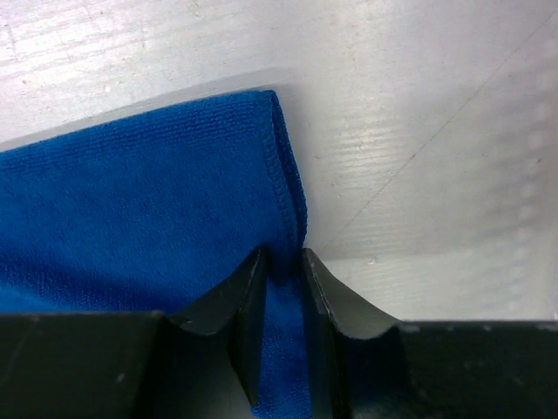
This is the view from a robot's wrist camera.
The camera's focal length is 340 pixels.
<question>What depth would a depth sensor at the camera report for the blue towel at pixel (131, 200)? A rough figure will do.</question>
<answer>about 0.13 m</answer>
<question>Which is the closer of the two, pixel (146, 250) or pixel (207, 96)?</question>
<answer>pixel (207, 96)</answer>
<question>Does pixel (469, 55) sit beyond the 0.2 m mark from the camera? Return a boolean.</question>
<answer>false</answer>
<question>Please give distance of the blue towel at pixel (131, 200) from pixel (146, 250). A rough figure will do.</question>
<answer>about 0.02 m</answer>
